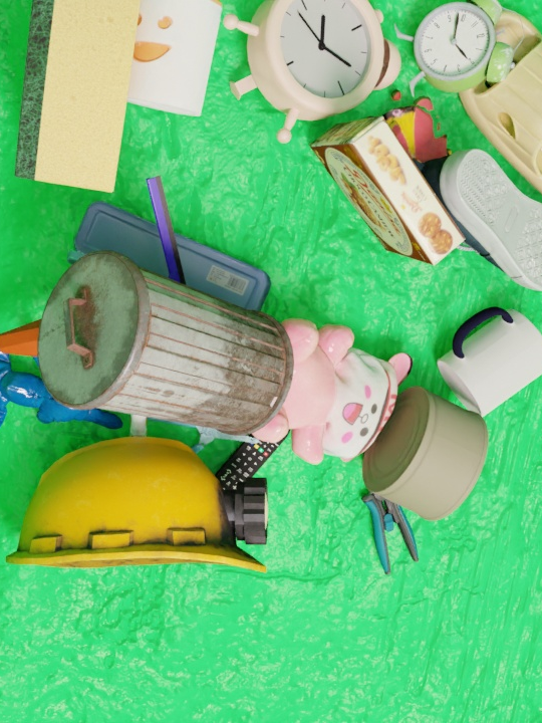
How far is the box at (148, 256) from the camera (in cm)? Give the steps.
Edge pixels: (78, 230), (270, 283)
Actual size ≈ 19.9 cm
Size in pixels = sqrt((270 - 78)^2 + (283 - 230)^2) = 199 px
Focal length ≈ 920 px
Depth = focal length * actual size / size in pixels = 920 * 19.9 / 199 = 92.0 cm
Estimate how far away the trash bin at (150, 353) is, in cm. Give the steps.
Edge pixels: (40, 321), (293, 363)
Actual size ≈ 22.4 cm
Size in pixels = sqrt((293 - 40)^2 + (363 - 321)^2) = 256 px
Depth = focal length * actual size / size in pixels = 920 * 22.4 / 256 = 80.5 cm
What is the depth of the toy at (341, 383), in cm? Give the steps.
Edge pixels: (349, 328), (295, 454)
Actual size ≈ 14.1 cm
Size in pixels = sqrt((349 - 295)^2 + (454 - 328)^2) = 137 px
Depth = focal length * actual size / size in pixels = 920 * 14.1 / 137 = 94.7 cm
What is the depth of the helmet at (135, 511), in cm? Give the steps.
Edge pixels: (6, 561), (264, 566)
Actual size ≈ 25.7 cm
Size in pixels = sqrt((264 - 6)^2 + (566 - 561)^2) = 258 px
Depth = focal length * actual size / size in pixels = 920 * 25.7 / 258 = 91.6 cm
